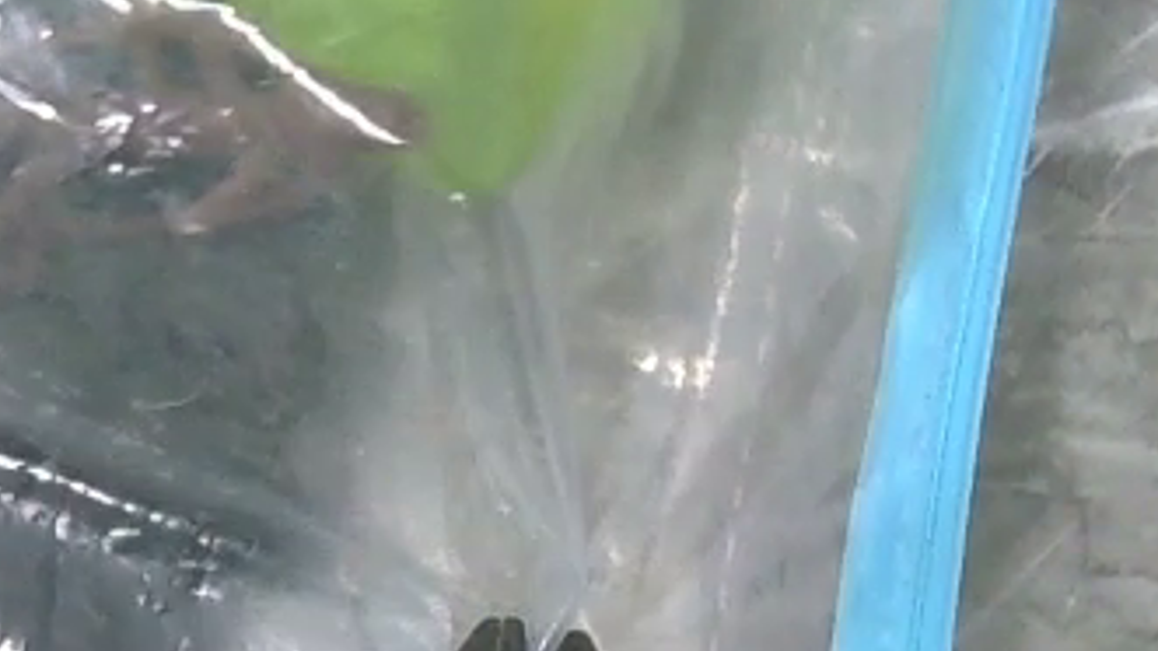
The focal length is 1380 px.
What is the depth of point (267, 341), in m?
0.194
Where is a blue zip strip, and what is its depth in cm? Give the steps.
Position in the image: (946, 253)
Opposite edges: (904, 239), (1008, 254)
Span in pixels = sqrt((1008 - 904)^2 + (254 - 239)^2) = 105 px
Physical span ≈ 1.3 cm
Depth = focal length * physical span / span in pixels = 1380 * 1.3 / 105 = 17.1 cm
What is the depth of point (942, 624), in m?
0.171
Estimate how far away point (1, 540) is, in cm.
20.5
